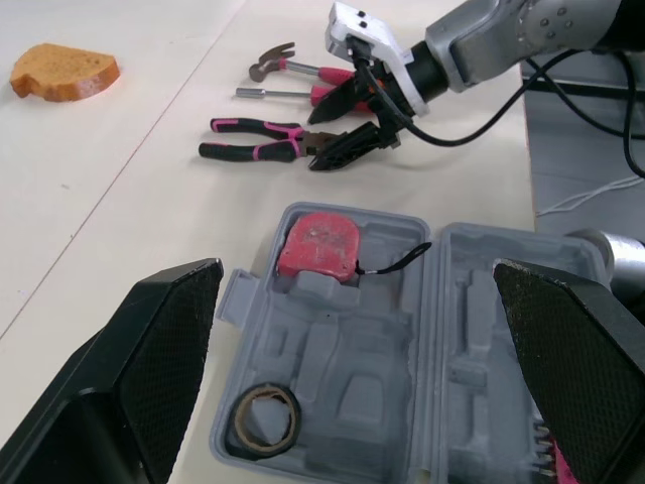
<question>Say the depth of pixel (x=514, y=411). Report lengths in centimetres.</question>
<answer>Around 24.2 cm.</answer>
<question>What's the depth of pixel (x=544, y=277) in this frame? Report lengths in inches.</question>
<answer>Around 3.2 in.</answer>
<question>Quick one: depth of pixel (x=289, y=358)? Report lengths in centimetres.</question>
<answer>Around 26.7 cm.</answer>
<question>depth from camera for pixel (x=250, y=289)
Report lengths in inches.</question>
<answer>Around 11.2 in.</answer>
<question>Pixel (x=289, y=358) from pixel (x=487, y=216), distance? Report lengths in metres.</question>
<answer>Around 0.209 m.</answer>
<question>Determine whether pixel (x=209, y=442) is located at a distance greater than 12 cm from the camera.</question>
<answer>Yes.</answer>
